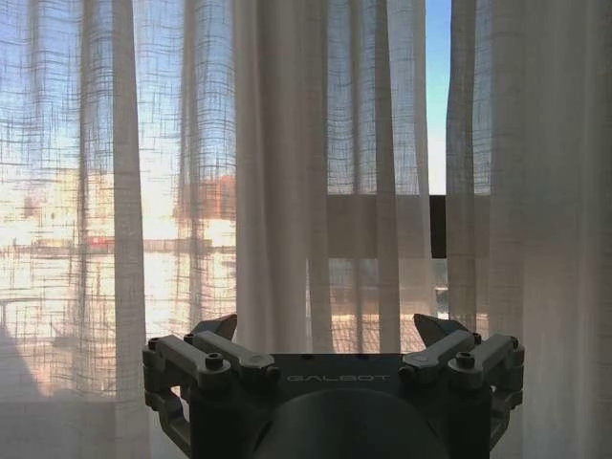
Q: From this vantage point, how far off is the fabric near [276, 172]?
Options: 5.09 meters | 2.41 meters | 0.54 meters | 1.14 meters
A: 5.09 meters
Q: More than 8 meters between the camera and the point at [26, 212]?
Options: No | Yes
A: No
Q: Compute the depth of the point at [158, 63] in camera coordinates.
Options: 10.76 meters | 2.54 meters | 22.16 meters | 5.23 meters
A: 5.23 meters
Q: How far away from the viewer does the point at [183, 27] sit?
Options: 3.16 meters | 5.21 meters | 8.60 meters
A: 5.21 meters
